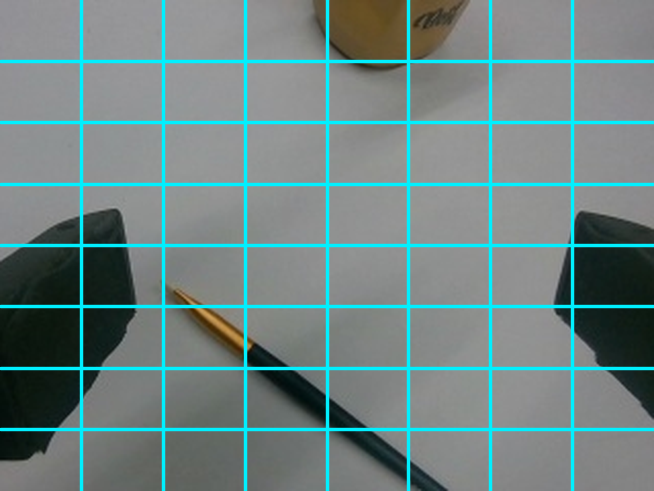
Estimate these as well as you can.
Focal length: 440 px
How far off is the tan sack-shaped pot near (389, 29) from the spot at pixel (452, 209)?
9.4cm
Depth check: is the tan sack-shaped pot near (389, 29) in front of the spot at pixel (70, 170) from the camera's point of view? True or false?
false
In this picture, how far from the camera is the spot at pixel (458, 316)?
19.0cm
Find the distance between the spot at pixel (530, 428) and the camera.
17.4cm
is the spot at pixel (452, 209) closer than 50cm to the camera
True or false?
true
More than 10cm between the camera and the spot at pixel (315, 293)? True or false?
true
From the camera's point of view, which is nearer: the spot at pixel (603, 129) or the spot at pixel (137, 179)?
the spot at pixel (137, 179)
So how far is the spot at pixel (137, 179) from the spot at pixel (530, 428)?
18.8cm
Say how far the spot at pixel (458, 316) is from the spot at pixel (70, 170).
17.4cm
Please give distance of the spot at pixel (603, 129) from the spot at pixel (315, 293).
20.7cm
